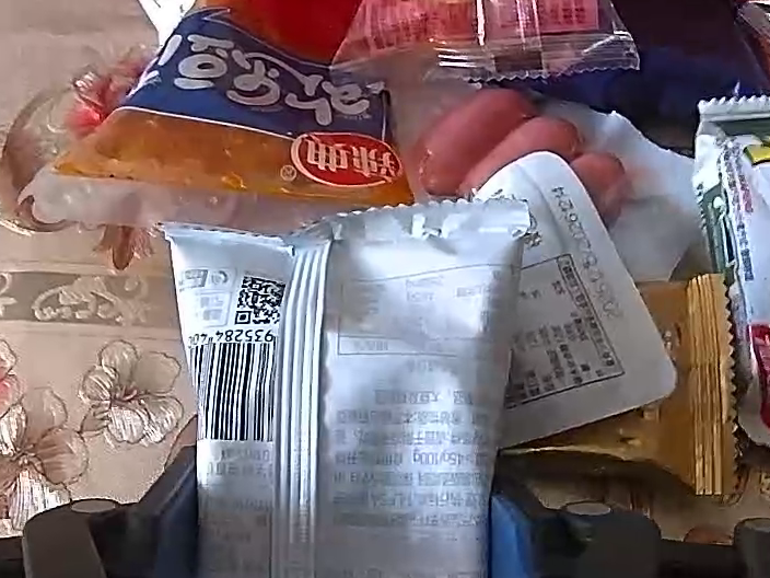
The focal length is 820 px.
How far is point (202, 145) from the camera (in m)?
0.183
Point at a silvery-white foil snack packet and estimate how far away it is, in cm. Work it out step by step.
Position in the image: (350, 454)
Opposite edges: (197, 446), (498, 451)
Size in pixels = sqrt((498 - 197)**2 + (451 - 446)**2) = 301 px
Real size ~ 4.9 cm
Distance from the camera = focal length * real size / size in pixels = 820 * 4.9 / 301 = 13.3 cm
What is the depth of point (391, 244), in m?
0.146
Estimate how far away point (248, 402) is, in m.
0.131
